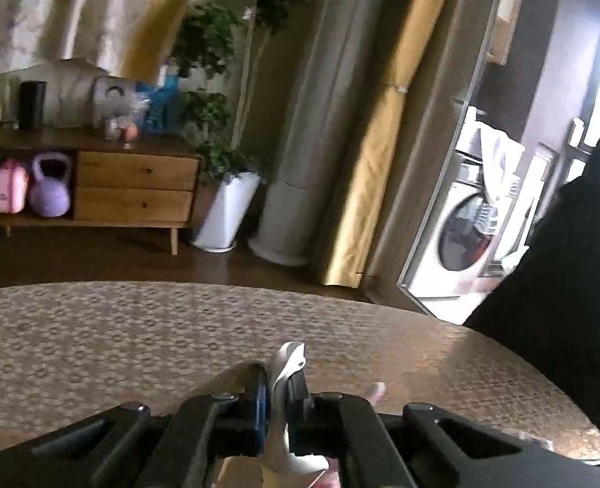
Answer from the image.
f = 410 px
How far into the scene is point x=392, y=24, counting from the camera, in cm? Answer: Point x=392, y=24 sits about 157.6cm away.
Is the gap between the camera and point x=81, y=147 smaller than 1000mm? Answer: No
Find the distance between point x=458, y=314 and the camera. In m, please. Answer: It's 2.233m away.
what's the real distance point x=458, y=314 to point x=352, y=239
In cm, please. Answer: Looks like 86.7cm.
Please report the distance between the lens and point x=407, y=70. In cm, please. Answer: 163.1cm.
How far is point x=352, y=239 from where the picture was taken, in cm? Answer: I'd estimate 188.6cm.
